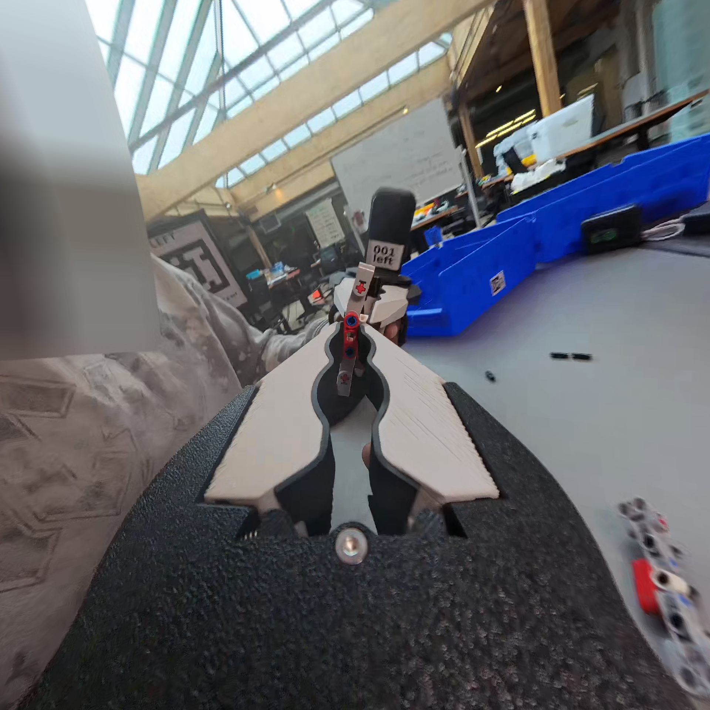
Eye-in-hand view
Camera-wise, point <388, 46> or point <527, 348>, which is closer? point <527, 348>
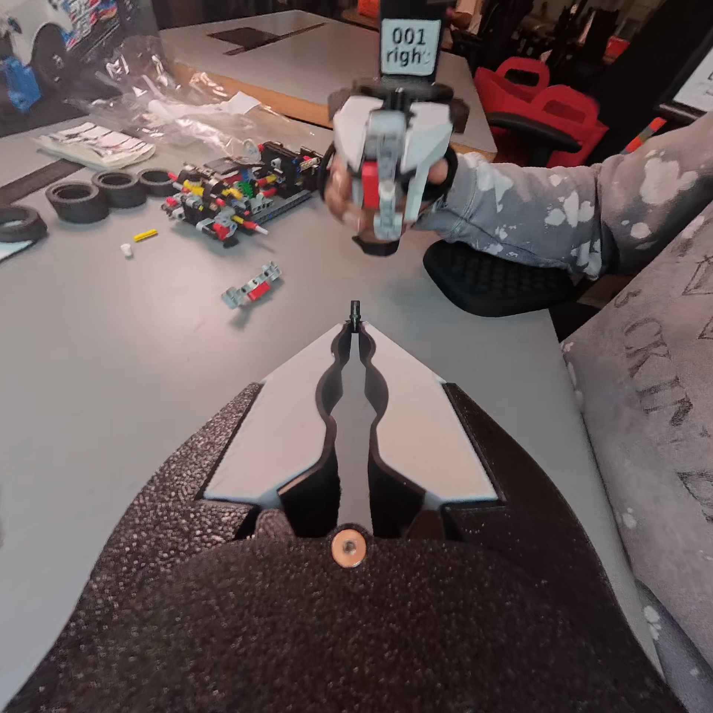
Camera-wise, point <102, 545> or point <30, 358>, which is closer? point <102, 545>
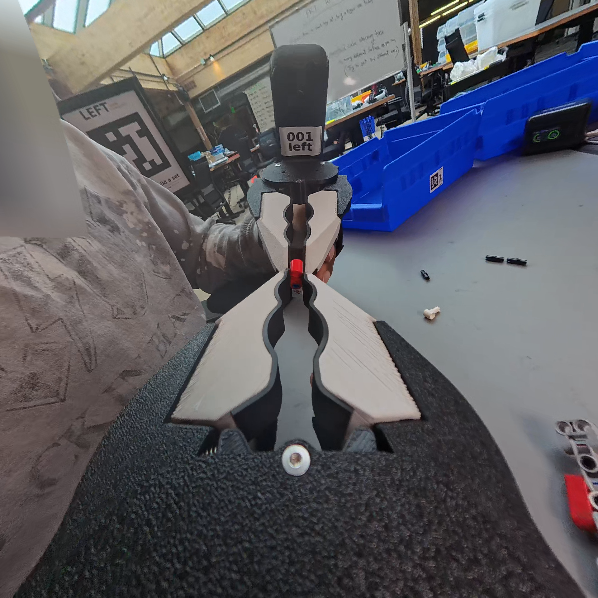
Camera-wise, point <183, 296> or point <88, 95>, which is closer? point <183, 296>
